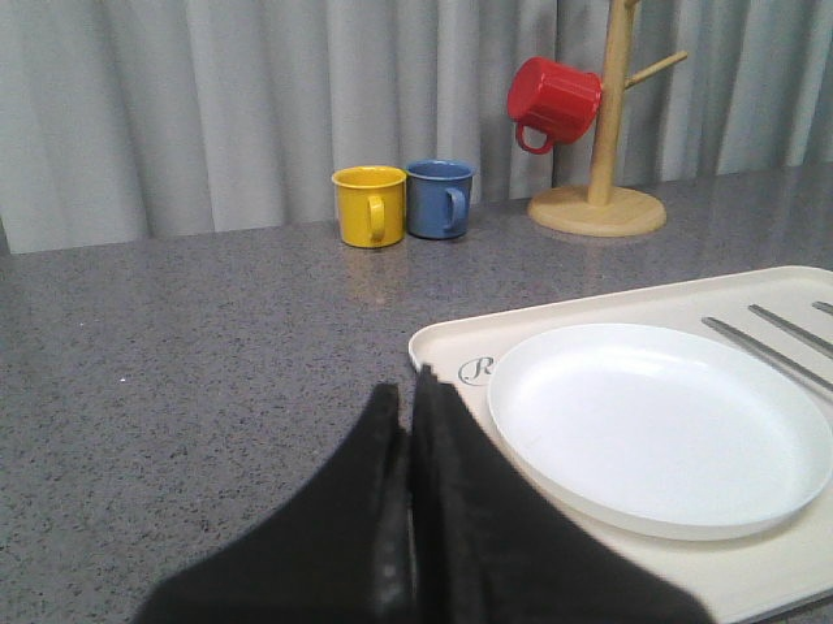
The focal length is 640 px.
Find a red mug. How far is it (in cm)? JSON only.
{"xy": [553, 98], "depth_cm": 62.0}
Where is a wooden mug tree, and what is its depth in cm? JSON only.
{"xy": [600, 208], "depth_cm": 71.0}
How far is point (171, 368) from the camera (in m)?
0.446
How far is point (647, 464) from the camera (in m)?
0.344
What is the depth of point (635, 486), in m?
0.329
